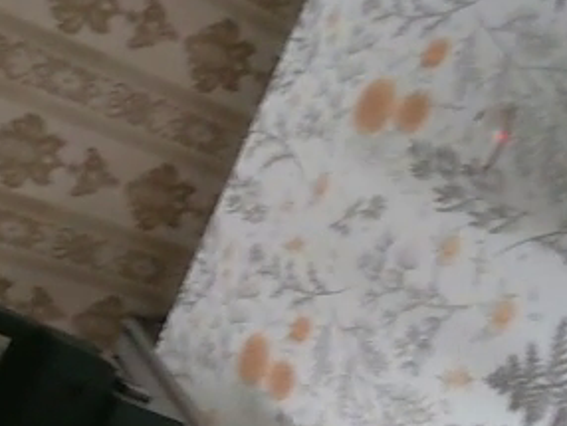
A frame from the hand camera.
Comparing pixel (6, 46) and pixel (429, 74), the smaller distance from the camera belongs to pixel (429, 74).
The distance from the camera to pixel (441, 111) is 50.5 cm.
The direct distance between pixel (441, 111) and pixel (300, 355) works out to 18.6 cm.
